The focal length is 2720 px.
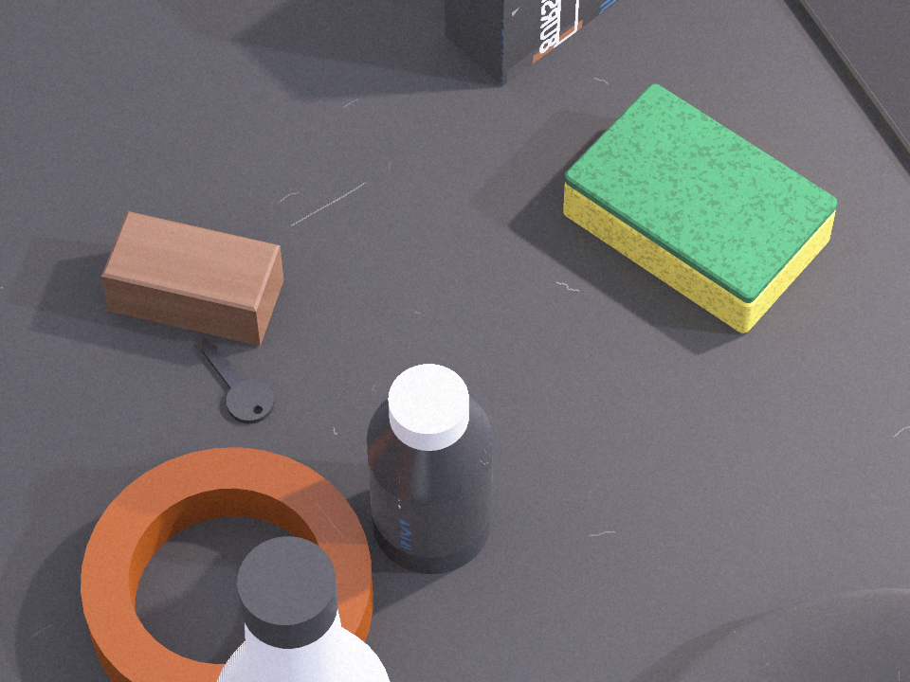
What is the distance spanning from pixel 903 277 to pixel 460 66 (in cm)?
21.9

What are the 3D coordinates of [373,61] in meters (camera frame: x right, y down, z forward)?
(-0.036, -0.125, 1.216)

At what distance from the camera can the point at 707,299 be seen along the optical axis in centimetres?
113.8

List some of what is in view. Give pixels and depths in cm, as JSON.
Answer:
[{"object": "bottle", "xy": [430, 472], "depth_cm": 102.1}, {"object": "key", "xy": [241, 389], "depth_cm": 112.5}]

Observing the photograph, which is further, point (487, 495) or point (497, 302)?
point (497, 302)

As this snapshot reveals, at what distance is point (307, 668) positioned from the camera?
2.784 feet

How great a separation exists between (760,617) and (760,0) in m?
0.316

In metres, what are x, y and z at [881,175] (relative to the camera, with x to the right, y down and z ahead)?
(0.185, -0.072, 1.183)

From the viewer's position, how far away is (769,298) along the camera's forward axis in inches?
44.77

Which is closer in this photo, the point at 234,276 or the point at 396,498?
the point at 396,498

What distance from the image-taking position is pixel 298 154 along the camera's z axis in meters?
1.190

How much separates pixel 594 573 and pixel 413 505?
3.61 inches

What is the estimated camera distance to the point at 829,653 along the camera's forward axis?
1.053m

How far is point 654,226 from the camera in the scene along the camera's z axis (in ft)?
3.716

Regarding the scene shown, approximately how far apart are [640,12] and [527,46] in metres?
0.063

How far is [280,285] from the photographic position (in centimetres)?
115.0

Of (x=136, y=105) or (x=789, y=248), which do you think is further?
(x=136, y=105)

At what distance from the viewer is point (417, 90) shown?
120.7 centimetres
